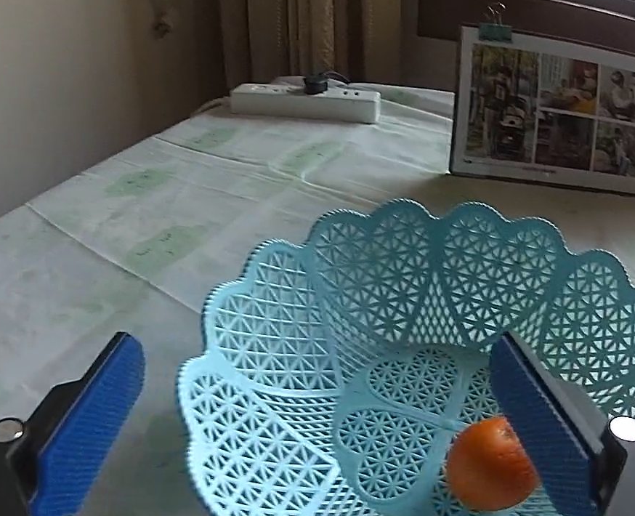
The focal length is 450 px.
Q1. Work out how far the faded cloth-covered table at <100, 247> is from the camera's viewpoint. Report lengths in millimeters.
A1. 310 millimeters.

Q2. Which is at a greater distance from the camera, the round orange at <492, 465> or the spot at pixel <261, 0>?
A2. The spot at pixel <261, 0>.

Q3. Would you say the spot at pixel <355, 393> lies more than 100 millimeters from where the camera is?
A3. Yes.

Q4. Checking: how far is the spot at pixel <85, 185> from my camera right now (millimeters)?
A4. 394 millimeters.

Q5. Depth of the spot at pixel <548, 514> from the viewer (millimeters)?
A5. 144 millimeters.

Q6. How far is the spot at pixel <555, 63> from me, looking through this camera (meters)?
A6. 0.354 meters.

